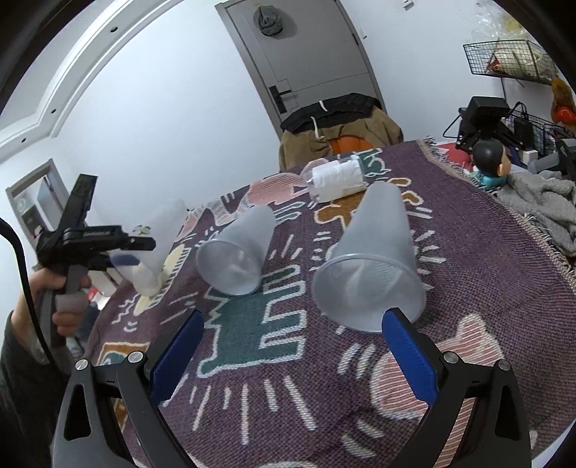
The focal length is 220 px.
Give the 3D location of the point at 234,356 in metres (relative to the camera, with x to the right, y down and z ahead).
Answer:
(-0.061, 0.115, 0.211)

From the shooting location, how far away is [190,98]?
4.467ft

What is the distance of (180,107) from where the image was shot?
1.394 m

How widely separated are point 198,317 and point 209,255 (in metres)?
0.168

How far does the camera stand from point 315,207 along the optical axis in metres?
0.396

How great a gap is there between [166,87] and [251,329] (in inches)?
79.89

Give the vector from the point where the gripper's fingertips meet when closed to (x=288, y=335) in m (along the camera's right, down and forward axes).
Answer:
(-0.004, 0.051, 0.082)

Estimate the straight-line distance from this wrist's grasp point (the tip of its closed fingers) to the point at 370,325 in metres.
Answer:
0.088

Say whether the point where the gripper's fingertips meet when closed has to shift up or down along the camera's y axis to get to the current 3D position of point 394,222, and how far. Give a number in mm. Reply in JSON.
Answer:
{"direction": "up", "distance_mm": 58}

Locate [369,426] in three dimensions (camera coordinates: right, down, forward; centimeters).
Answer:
(5.6, 12.9, 11.3)

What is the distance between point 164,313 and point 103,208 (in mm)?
2683

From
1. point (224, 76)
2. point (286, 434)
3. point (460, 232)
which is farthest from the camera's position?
point (224, 76)

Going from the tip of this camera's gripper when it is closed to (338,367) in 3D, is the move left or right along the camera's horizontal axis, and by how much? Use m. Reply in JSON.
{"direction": "right", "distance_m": 0.038}

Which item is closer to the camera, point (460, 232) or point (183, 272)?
point (460, 232)

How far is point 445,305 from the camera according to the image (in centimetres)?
15.7

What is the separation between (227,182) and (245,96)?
2.517 ft

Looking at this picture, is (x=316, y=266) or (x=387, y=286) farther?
(x=316, y=266)

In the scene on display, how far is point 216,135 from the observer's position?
1.572 metres

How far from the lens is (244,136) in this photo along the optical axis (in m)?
1.591

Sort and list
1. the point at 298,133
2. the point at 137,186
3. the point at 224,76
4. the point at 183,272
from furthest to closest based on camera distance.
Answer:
the point at 137,186
the point at 224,76
the point at 298,133
the point at 183,272

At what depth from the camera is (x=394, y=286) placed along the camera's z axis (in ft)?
0.653

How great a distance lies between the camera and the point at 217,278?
0.916 feet

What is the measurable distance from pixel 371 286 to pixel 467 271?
105 mm

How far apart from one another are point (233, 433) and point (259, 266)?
0.603 feet

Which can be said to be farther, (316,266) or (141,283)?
(141,283)

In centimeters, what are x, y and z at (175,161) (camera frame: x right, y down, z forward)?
(-103.8, -77.5, 168.3)

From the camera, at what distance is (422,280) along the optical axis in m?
0.192
